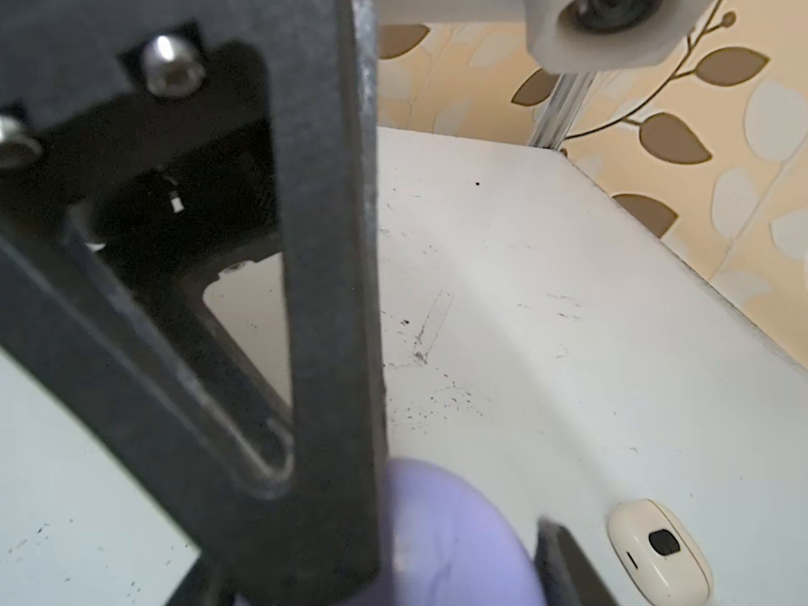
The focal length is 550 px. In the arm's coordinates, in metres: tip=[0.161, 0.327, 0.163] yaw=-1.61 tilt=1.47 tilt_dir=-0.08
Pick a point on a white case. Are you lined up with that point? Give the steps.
White case: pixel (661, 555)
Where the gripper would land, going straight down: (380, 562)
Gap right in the image: about 0.205 m
Gap up in the image: about 0.108 m
Image right, in the arm's axes = (cos(yaw), sin(yaw)) = (cos(-1.61), sin(-1.61)) = (-0.039, -0.999)
Image up, in the arm's axes = (-sin(yaw), cos(yaw)) = (0.999, -0.039)
Move = gap right * image right + gap up * image up = 0.205 * (-0.039, -0.999) + 0.108 * (0.999, -0.039) = (0.100, -0.209) m
Target = tip + move = (0.161, 0.327) + (0.100, -0.209) = (0.261, 0.118) m
Length of the move = sqrt(0.100^2 + (-0.209)^2) = 0.232 m
Lined up (within 0.02 m)? 0.232 >= 0.02, so no
